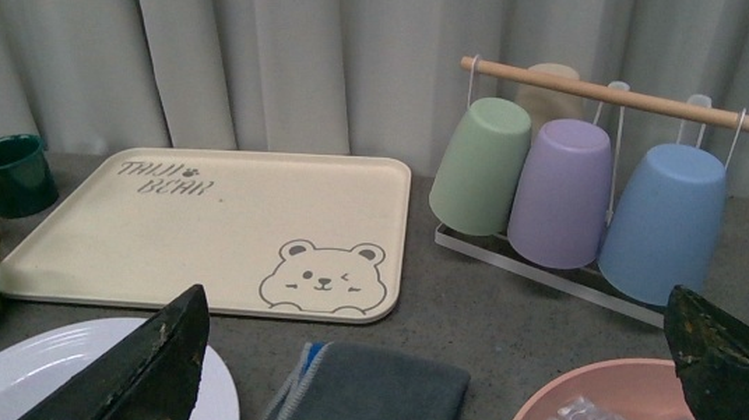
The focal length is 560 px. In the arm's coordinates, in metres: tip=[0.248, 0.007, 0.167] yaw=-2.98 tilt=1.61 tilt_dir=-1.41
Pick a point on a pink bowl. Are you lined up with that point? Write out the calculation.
Pink bowl: at (547, 392)
Spot straight below the gripper: below the picture
Gap right in the picture ≈ 0.076 m
Gap up in the picture ≈ 0.129 m
Picture right, in the arm's axes = (cos(yaw), sin(yaw)) = (cos(-2.98), sin(-2.98)) = (-0.987, -0.161)
Picture up, in the arm's axes = (-sin(yaw), cos(yaw)) = (0.161, -0.987)
Move = gap right × picture right + gap up × picture up = 0.076 × (-0.987, -0.161) + 0.129 × (0.161, -0.987) = (-0.054, -0.140) m
New position = tip + move = (0.248, 0.007) + (-0.054, -0.140) = (0.194, -0.133) m
Distance to move = √((-0.054)² + (-0.140)²) = 0.150 m
Lined up (within 0.02 m)? 0.150 ≥ 0.02, so no
